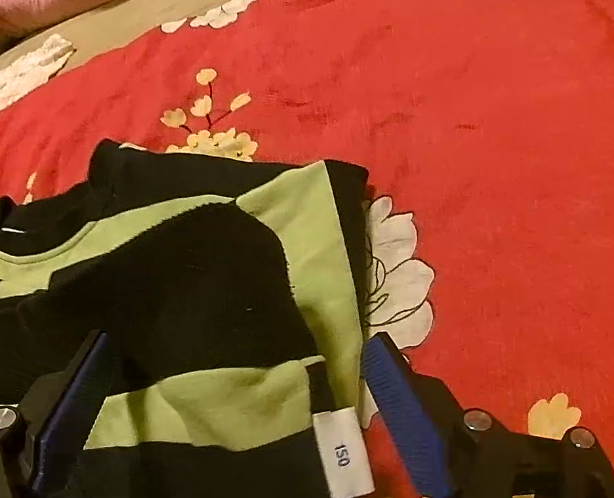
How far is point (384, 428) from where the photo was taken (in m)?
0.139

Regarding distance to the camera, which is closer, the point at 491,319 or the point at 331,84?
the point at 491,319

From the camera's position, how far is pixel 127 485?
0.384 ft

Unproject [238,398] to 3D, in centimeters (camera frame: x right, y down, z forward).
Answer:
(-2.1, 4.9, 12.3)

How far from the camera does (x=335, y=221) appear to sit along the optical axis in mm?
167

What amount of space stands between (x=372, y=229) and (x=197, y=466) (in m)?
0.123

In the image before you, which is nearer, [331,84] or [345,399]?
[345,399]

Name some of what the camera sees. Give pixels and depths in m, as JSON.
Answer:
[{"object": "red blanket", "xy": [538, 143], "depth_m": 0.179}]

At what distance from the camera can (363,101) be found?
0.727ft

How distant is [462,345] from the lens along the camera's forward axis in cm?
14.7

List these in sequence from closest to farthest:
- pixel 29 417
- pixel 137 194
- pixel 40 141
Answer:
1. pixel 29 417
2. pixel 137 194
3. pixel 40 141

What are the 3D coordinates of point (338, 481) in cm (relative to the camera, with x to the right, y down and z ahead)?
(1.2, 7.0, 10.7)

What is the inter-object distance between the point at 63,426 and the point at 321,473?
0.078m

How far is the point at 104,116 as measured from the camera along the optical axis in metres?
0.285

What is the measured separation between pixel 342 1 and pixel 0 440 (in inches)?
13.40

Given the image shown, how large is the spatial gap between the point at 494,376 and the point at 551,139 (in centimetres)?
12.4

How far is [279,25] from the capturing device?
28.0 centimetres

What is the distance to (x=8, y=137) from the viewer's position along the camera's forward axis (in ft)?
1.055
